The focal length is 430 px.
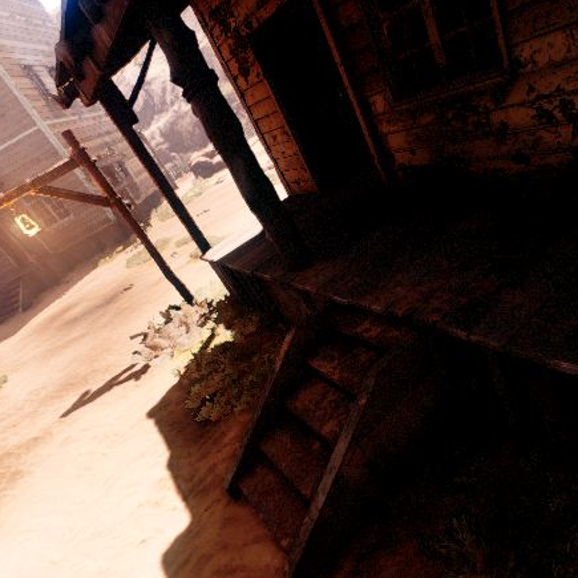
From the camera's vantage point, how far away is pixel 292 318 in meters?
5.43

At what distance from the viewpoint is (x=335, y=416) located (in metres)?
3.15

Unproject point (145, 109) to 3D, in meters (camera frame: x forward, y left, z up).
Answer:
(42.02, 12.42, 15.60)

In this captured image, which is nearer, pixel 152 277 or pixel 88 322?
pixel 88 322

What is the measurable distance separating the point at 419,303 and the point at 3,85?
771 inches

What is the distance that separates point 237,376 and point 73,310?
977cm

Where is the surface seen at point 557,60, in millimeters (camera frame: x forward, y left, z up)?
(3057, -1948, 1626)

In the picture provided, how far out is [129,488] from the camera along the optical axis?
459cm

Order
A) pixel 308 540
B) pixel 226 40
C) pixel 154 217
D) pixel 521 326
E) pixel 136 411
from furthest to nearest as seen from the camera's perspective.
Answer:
pixel 154 217
pixel 226 40
pixel 136 411
pixel 308 540
pixel 521 326

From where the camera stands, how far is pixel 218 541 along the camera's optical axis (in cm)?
333

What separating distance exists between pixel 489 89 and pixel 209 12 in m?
4.56

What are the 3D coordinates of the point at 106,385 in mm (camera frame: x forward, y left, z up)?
(7289, 2952, -1662)

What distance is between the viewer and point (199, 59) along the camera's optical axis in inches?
152

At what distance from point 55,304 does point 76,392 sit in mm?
8762

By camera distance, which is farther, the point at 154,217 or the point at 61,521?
the point at 154,217

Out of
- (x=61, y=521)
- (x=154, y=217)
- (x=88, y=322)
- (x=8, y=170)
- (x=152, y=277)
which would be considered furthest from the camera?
(x=154, y=217)

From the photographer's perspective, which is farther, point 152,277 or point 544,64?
point 152,277

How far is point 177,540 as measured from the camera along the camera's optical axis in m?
3.58

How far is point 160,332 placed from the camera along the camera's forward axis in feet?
22.7

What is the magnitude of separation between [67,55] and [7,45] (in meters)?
17.8

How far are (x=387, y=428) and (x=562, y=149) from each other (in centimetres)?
266

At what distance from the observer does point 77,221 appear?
63.9 feet

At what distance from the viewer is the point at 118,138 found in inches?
951
